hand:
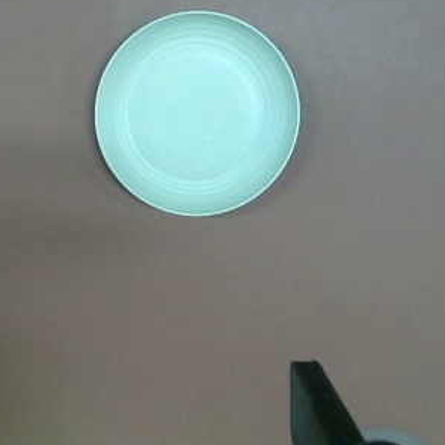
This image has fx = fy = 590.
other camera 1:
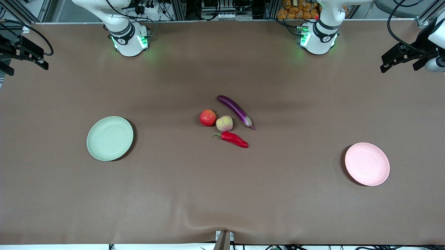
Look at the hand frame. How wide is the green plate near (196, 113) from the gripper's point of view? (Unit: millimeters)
226
